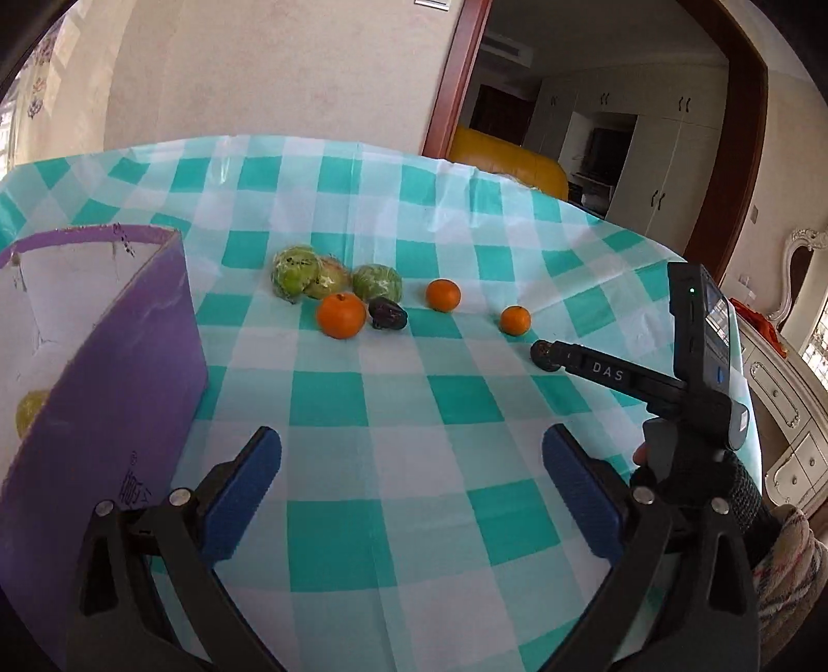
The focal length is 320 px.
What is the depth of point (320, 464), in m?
0.19
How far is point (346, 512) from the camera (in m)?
0.17
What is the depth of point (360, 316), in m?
0.29
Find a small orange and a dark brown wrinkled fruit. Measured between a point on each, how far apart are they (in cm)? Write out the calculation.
Small orange: pixel (340, 314), depth: about 28.0 cm
Dark brown wrinkled fruit: pixel (538, 353), depth: about 32.9 cm
Difference across the image: about 20.5 cm
Depth difference = 32.9 - 28.0 = 4.9 cm
Distance = sqrt(difference across the image^2 + depth difference^2) = sqrt(20.5^2 + 4.9^2) = 21.1 cm
